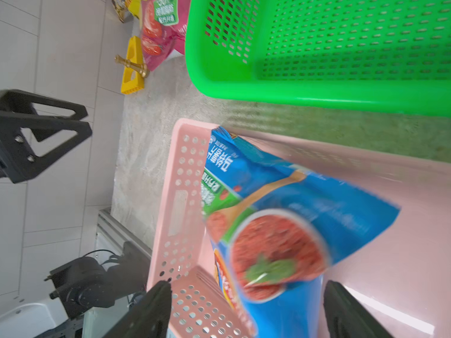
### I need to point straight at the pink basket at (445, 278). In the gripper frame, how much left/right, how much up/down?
16.8 centimetres to the right; 6.1 centimetres down

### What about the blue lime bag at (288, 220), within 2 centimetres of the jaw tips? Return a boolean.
false

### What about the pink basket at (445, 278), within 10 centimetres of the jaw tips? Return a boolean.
false

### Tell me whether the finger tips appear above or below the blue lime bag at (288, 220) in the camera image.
below

